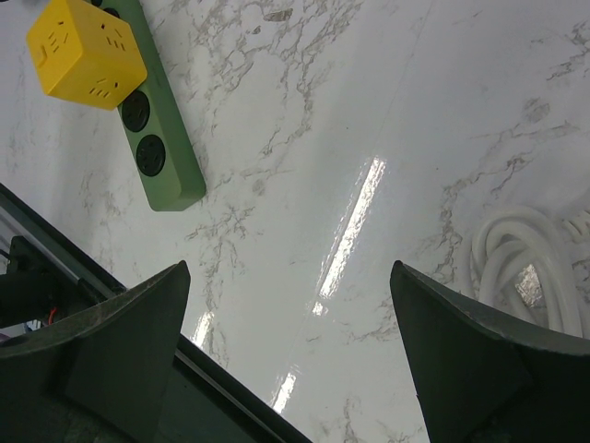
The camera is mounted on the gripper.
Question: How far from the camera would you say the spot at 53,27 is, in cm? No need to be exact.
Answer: Approximately 28 centimeters.

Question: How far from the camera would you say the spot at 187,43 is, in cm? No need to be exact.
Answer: Approximately 33 centimeters.

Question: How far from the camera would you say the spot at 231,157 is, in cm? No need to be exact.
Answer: Approximately 31 centimeters.

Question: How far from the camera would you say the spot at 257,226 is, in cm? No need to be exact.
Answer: Approximately 30 centimeters.

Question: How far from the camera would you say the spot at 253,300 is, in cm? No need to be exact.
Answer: Approximately 31 centimeters.

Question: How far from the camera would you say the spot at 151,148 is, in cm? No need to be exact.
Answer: Approximately 31 centimeters.

